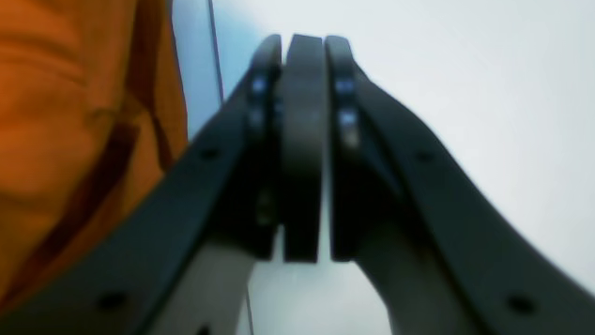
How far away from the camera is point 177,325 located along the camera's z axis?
6.5cm

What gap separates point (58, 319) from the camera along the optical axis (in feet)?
0.189

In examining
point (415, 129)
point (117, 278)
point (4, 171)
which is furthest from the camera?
point (4, 171)

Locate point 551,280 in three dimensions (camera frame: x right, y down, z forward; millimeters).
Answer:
(30, 13, 61)

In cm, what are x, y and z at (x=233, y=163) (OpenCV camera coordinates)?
(-1.0, -0.1, 8.1)

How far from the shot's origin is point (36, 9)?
158 mm

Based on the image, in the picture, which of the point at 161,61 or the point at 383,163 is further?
the point at 161,61

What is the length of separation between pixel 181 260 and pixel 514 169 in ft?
0.484

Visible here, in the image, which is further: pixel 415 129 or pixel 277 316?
pixel 277 316

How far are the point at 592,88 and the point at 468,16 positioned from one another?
0.051m

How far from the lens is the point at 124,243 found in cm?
6.9

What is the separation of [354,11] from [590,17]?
8.3cm

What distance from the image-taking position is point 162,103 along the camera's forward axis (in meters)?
0.164

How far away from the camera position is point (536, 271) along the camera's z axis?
6.2cm

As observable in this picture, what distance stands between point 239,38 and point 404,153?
109 mm

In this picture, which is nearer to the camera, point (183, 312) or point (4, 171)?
point (183, 312)

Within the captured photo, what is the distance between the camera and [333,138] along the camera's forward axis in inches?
3.52

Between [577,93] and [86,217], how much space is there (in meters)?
0.170

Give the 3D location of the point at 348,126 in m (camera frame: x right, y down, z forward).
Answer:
(0.009, -0.007, 0.089)

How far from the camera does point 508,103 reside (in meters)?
0.177

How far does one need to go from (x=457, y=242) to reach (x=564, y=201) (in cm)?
13.8

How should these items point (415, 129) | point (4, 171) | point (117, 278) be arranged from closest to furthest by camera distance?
point (117, 278), point (415, 129), point (4, 171)

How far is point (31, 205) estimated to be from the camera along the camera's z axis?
158 mm
